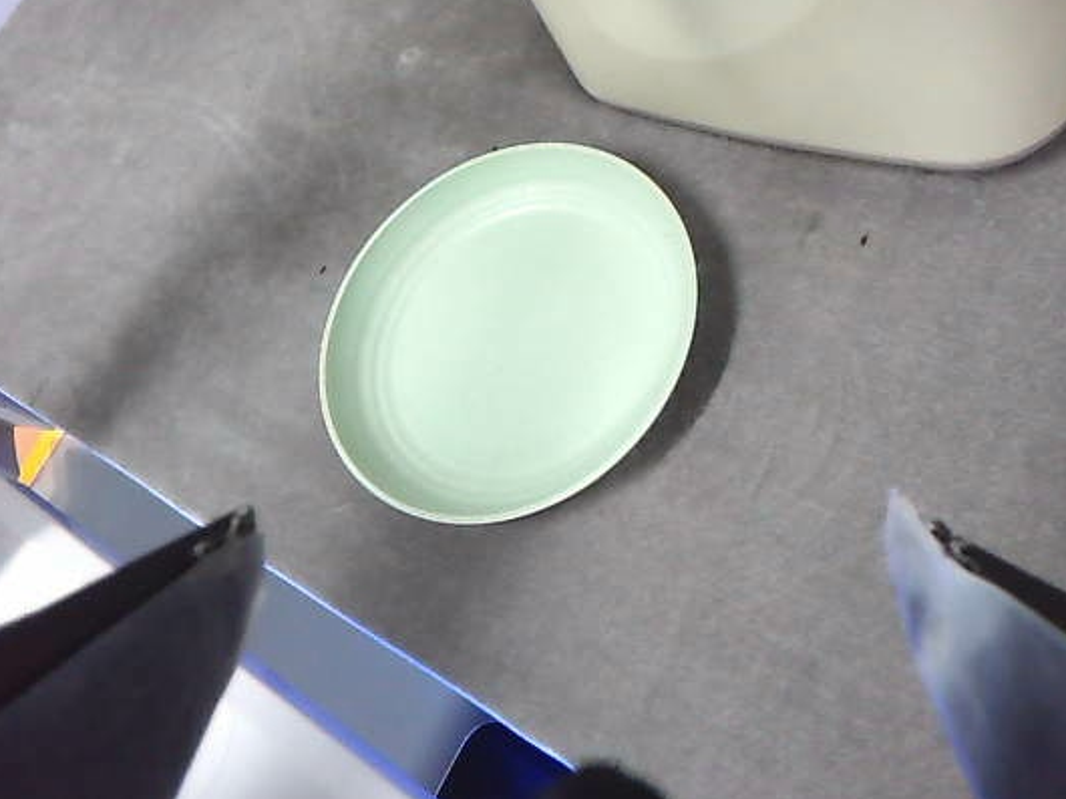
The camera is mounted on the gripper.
Is it false that the toaster sits left of the photo's centre?
=> yes
Is the toaster's pixel x-coordinate less than half the image width?
=> no
